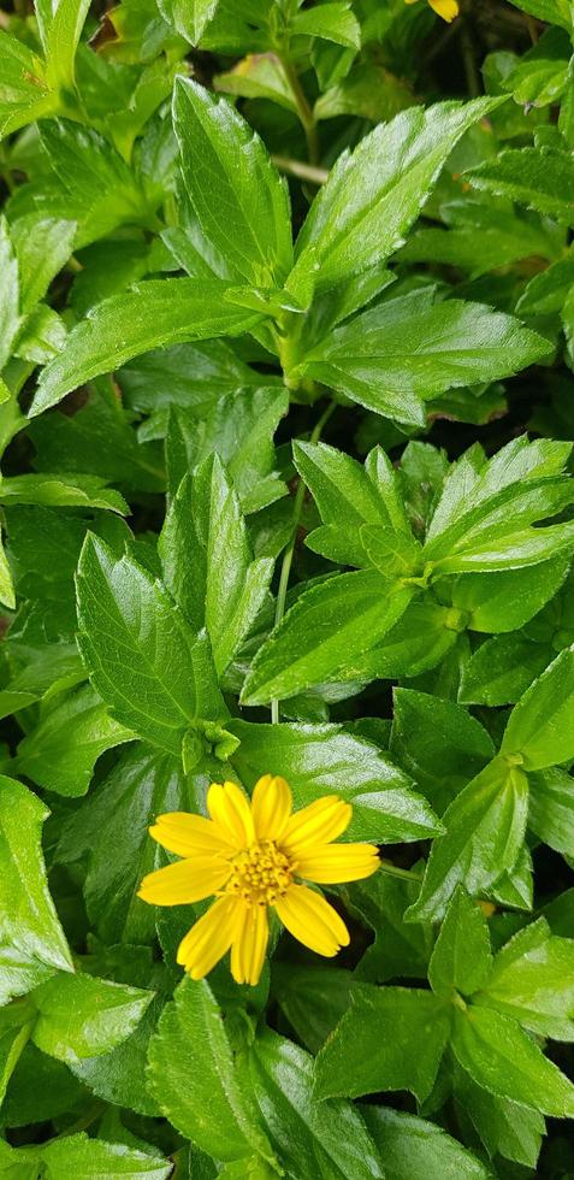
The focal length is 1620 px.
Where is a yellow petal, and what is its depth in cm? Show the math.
Location: (184, 881)
Edges: (137, 895), (230, 868)
Size in pixels = √((230 - 137)² + (895 - 868)²) = 97 px
Actual size ≈ 1.2 cm
Distance from the camera = focal length × actual size / size in pixels = 1620 × 1.2 / 97 = 20.0 cm
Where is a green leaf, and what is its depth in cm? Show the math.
Location: (420, 353)
Edges: (295, 370), (540, 336)
Size in pixels = √((540 - 295)² + (370 - 336)²) = 247 px
Actual size ≈ 3.7 cm
Distance from the camera = focal length × actual size / size in pixels = 1620 × 3.7 / 247 = 24.3 cm
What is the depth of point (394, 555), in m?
0.227
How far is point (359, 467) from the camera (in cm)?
23.2
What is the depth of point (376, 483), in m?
0.232
